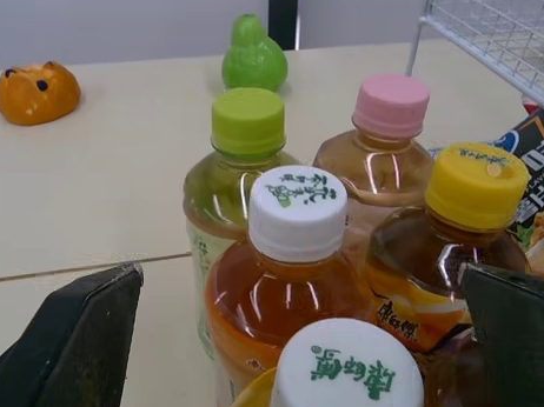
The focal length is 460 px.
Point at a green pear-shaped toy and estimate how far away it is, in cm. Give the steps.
Location: (254, 62)
Edge pixels: (228, 50), (284, 54)
Apparent span = sqrt((284 - 228)^2 + (54 - 50)^2) = 56 px
Real span: about 6.0 cm
Distance = focal length * real span / apparent span = 460 * 6.0 / 56 = 49.3 cm
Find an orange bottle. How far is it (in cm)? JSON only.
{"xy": [283, 280], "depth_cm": 14.5}
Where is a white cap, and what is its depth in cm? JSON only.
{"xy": [346, 405], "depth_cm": 8.2}
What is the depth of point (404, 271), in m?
0.163
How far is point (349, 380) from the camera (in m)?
0.086
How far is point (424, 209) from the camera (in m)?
0.173
